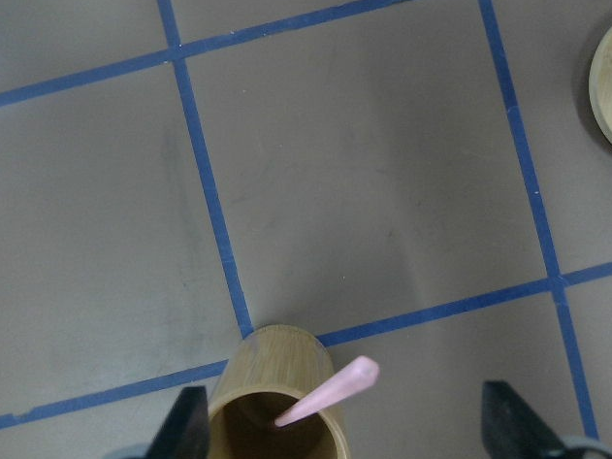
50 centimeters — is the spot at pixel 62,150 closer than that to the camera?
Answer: yes
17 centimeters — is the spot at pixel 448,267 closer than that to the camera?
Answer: no
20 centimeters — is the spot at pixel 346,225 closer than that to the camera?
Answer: no
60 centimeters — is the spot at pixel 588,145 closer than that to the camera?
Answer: yes
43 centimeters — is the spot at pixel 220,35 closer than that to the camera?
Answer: yes
